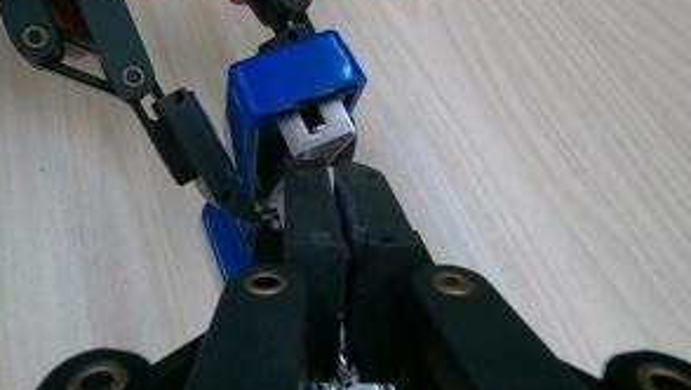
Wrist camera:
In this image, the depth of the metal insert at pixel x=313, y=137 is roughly 119 millimeters.
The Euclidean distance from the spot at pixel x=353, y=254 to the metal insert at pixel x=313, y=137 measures 46 millimeters.
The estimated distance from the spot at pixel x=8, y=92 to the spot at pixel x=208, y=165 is 173 millimeters.
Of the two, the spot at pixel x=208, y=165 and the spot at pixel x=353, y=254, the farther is the spot at pixel x=208, y=165.
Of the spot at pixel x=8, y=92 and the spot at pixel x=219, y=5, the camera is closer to the spot at pixel x=8, y=92.
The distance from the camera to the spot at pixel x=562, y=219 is 242 millimeters.
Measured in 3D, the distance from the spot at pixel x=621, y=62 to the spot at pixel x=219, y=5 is 216 millimeters.
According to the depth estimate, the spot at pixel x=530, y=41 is 283 millimeters from the camera.
